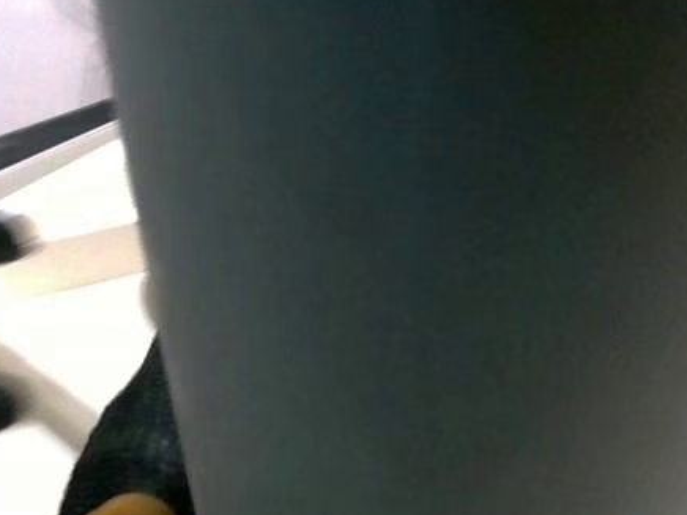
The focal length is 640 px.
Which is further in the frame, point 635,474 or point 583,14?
point 635,474

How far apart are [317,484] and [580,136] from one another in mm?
39

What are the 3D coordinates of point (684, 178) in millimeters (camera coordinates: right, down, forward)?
(24, -6, 47)

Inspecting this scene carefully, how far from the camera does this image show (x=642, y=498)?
65 millimetres

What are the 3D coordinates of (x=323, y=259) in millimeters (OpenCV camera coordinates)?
(-2, 0, 50)

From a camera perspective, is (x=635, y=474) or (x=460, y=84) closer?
(x=460, y=84)

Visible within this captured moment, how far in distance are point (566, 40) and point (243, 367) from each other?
0.037m

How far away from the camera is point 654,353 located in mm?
55

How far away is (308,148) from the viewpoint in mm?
46

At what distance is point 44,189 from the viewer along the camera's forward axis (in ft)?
1.156

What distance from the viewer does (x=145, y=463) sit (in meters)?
0.066

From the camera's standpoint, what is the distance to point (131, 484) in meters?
0.065

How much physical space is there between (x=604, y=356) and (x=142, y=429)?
0.046m

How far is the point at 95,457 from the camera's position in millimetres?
67

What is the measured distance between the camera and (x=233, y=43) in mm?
44

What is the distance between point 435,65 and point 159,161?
0.024 m

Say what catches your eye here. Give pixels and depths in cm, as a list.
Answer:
- leg [435,219]: 4.7 cm
